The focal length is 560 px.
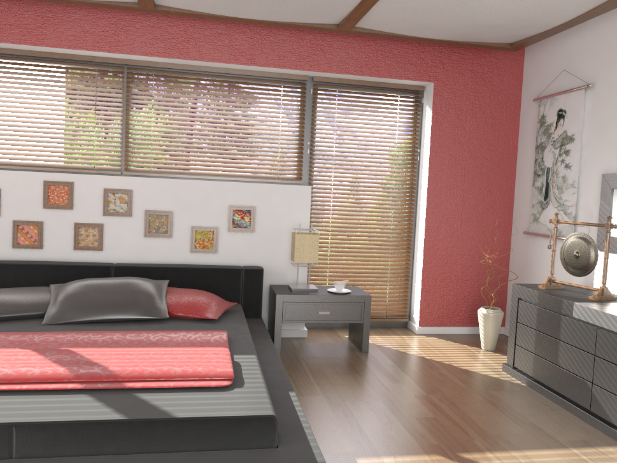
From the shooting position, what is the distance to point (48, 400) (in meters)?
2.17

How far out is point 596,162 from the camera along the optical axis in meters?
3.84

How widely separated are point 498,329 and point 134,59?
11.4 feet

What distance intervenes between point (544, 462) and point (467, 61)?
3269 mm

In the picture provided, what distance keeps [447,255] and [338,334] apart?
1.14 metres

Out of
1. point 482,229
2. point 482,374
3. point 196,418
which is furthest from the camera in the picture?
point 482,229

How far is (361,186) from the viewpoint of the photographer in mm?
4765

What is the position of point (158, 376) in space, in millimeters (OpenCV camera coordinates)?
(-632, 611, 2397)

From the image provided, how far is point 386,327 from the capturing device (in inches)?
195

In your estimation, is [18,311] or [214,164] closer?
[18,311]

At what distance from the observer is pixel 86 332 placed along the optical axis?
3010 mm

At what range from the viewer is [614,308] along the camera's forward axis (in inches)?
119

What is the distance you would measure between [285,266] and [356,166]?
1.09m

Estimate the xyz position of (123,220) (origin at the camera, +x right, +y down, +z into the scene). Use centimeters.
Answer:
(-137, -8, 418)

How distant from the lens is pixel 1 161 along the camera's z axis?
4.26 metres

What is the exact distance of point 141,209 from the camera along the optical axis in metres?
4.20

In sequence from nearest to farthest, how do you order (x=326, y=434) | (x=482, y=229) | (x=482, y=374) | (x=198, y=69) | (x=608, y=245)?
(x=326, y=434)
(x=608, y=245)
(x=482, y=374)
(x=198, y=69)
(x=482, y=229)

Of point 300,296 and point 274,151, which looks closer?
point 300,296

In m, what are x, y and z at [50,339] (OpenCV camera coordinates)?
(-1.31, 0.55, 2.89)

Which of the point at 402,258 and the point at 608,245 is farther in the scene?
the point at 402,258

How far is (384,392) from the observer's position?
3.32 metres

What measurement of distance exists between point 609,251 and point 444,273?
140cm

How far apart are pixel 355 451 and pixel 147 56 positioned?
10.4ft
